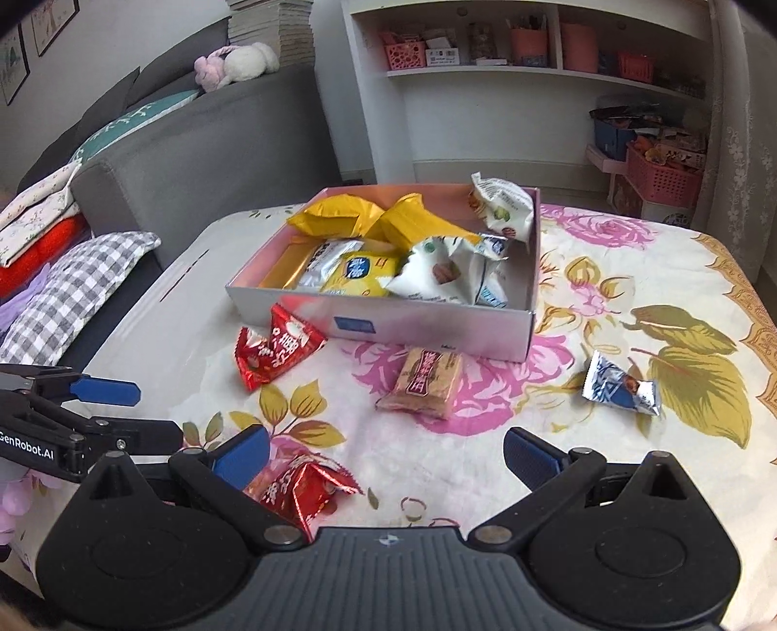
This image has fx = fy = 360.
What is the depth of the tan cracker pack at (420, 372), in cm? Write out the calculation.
Real size ≈ 4.3 cm
Edge pixels: (414, 413), (425, 349)
Size in pixels = √((425 − 414)² + (413 − 349)²) = 65 px
Depth = focal length × real size / size in pixels = 360 × 4.3 / 65 = 23.8 cm
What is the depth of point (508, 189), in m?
0.30
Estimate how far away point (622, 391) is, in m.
0.19
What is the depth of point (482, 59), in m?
0.74
